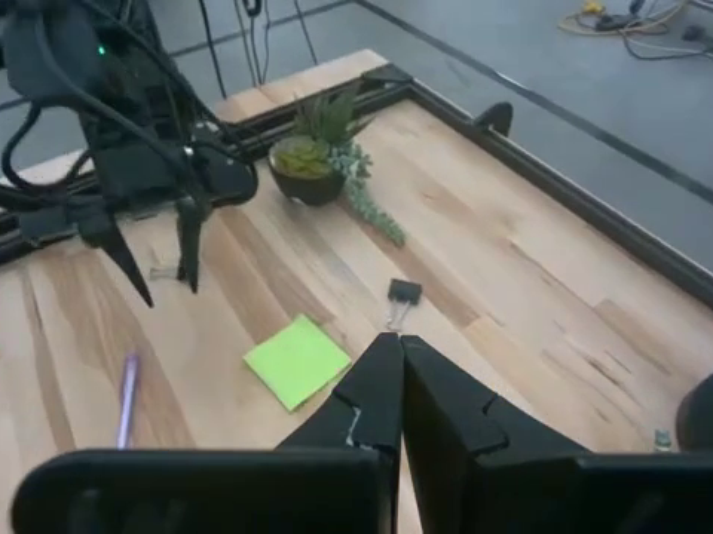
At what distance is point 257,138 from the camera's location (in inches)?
27.37

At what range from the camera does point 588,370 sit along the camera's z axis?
45.1cm

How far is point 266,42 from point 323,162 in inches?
100.06

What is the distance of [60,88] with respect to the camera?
32.0 cm

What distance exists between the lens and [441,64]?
267.6 cm

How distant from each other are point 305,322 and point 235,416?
0.376ft

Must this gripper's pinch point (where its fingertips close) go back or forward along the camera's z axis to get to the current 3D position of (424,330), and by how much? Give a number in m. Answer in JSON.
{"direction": "forward", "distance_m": 0.377}

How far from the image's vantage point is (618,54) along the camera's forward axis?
8.718ft

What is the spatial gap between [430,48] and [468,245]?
257.6cm

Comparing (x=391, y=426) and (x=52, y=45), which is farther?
(x=52, y=45)

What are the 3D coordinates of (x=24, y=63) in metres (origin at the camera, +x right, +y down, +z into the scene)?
(-0.221, -0.136, 0.318)

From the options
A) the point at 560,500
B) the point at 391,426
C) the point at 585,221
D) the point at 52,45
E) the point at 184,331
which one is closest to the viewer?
the point at 560,500

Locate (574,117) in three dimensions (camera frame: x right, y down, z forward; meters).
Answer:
(1.024, -0.701, 2.265)

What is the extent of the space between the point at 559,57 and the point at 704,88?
72.3 cm

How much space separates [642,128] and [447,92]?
92.2 centimetres

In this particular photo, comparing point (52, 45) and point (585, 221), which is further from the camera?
point (585, 221)

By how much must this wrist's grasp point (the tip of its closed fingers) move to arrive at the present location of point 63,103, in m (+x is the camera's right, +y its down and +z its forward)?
(-0.213, -0.133, 0.221)

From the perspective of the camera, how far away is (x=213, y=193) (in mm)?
422

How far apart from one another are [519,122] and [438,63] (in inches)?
26.63

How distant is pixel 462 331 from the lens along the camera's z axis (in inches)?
19.04

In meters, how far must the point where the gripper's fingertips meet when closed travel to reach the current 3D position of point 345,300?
0.41

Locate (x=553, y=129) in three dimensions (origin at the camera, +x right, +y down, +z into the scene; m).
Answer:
(0.907, -0.632, 2.221)

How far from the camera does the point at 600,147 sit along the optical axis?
6.949 ft

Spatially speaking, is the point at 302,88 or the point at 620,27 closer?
the point at 302,88

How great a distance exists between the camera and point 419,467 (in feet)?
0.28

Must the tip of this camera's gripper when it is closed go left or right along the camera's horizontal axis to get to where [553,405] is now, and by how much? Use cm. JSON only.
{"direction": "right", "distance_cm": 16.6}

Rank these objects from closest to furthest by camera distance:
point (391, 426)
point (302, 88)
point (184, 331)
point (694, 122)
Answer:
1. point (391, 426)
2. point (184, 331)
3. point (302, 88)
4. point (694, 122)
